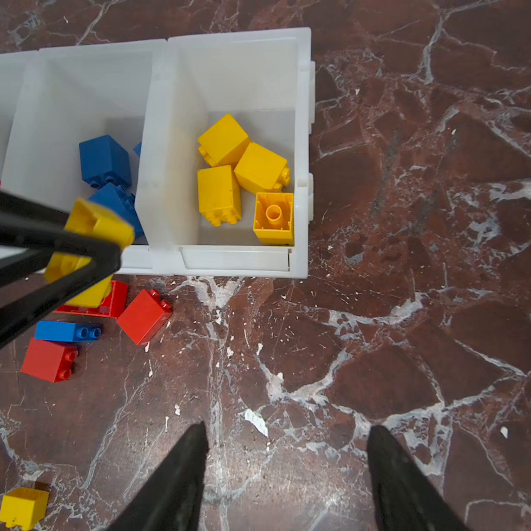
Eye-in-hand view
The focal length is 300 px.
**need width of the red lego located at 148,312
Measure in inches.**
1.6 inches

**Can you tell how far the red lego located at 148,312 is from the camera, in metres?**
0.278 metres

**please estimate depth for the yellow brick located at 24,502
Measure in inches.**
10.3 inches

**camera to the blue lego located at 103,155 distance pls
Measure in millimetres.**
290 millimetres

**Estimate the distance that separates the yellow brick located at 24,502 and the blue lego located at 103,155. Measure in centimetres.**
29.9 centimetres

